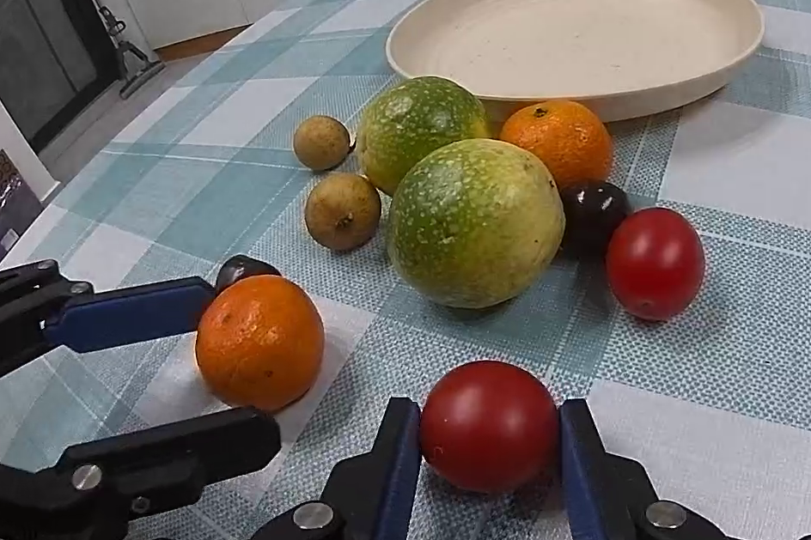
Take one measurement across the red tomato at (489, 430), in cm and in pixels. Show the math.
Physical size ≈ 3.0 cm
Edge pixels: (489, 361), (489, 494)
Size in pixels = 494 − 361 = 133 px
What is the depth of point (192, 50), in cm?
197.1
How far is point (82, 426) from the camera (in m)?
0.165
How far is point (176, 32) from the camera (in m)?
1.903
